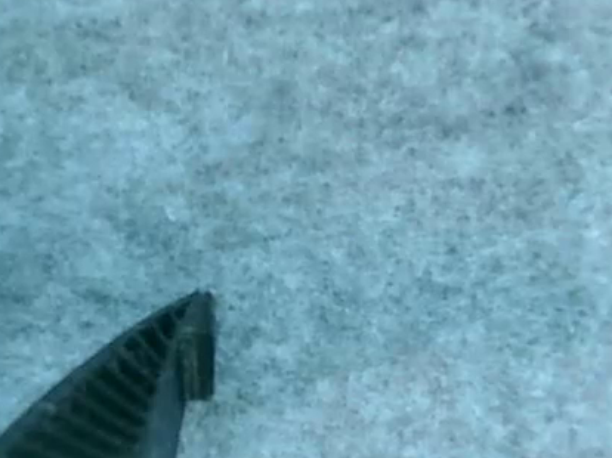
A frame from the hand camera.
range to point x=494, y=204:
12 centimeters
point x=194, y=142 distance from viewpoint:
11 centimeters
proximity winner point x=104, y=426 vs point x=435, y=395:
Point x=104, y=426
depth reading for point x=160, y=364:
10 centimeters
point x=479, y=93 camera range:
12 centimeters
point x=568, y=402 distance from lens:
13 centimeters
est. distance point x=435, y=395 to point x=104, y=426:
6 centimeters
